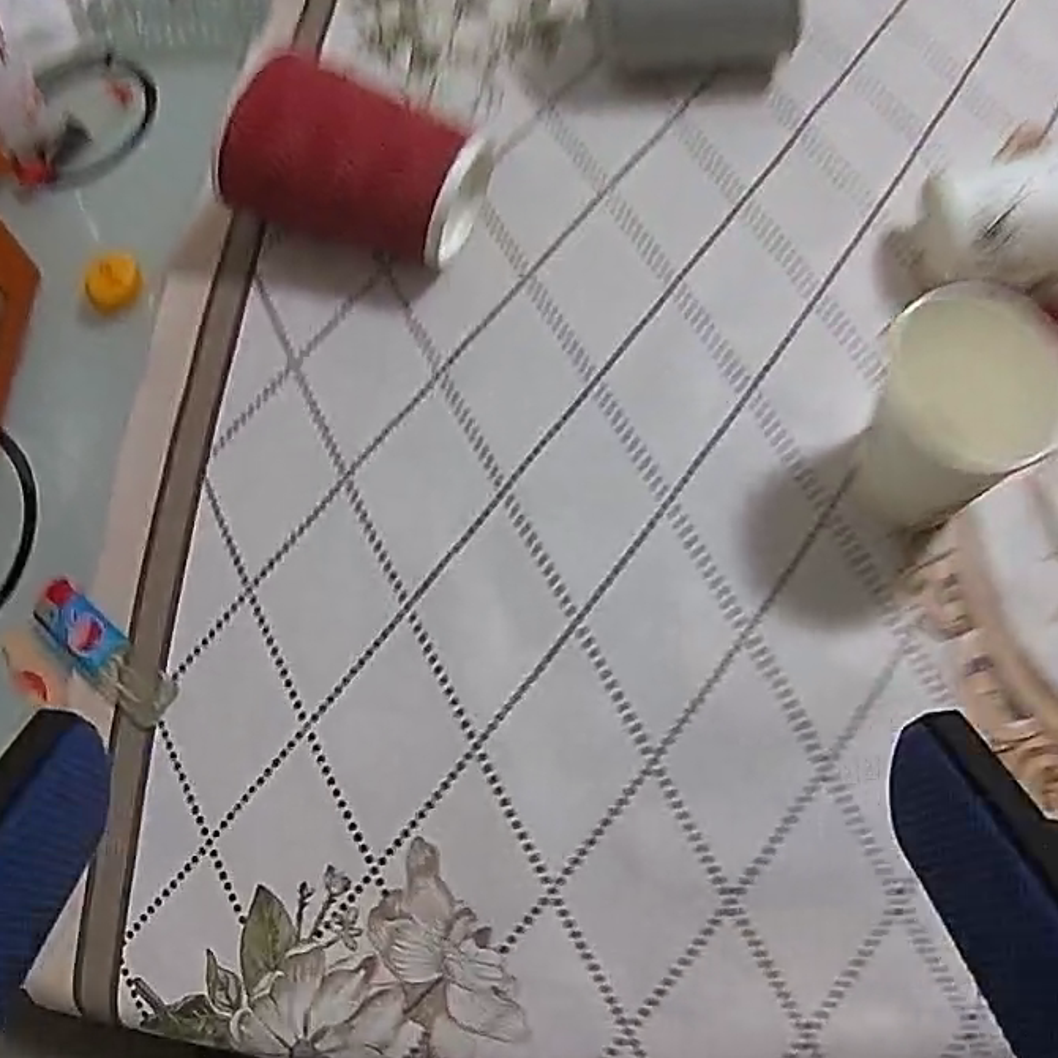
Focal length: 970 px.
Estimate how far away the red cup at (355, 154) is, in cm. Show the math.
Physical span ~ 7.1 cm
Endpoints: (328, 239), (377, 91)
Apparent span = sqrt((377 - 328)**2 + (239 - 91)**2) = 156 px
Distance from the camera = focal length * physical span / apparent span = 970 * 7.1 / 156 = 44.1 cm
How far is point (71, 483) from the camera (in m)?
0.43
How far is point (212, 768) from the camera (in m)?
0.36
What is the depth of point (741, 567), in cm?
38.5
